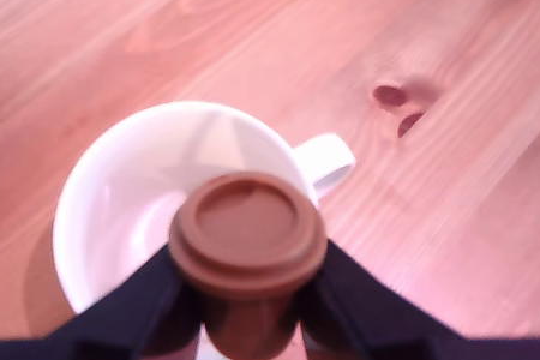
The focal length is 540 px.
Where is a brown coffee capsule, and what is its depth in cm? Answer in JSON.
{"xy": [249, 240], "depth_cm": 9.9}
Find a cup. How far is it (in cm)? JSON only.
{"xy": [129, 184], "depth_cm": 20.1}
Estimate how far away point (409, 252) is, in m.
0.24
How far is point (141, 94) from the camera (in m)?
0.27
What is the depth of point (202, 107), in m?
0.18
